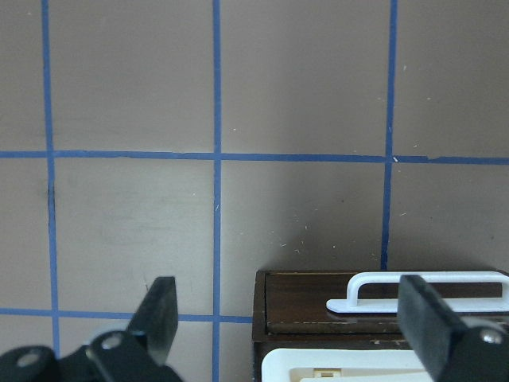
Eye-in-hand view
Does the handle at (485, 304) appear on the left or right relative to the tool tip? Answer in a sentence.

I'd say right.

How much further along its pointing direction must the tool tip go to reach the level of the handle at (485, 304)? A rough figure will do. Answer in a sentence.

The handle at (485, 304) is 21 cm ahead.

Figure out if the end effector must move up or down in its own image frame to point at the handle at (485, 304). Answer in a sentence.

Head down to aim at the handle at (485, 304).

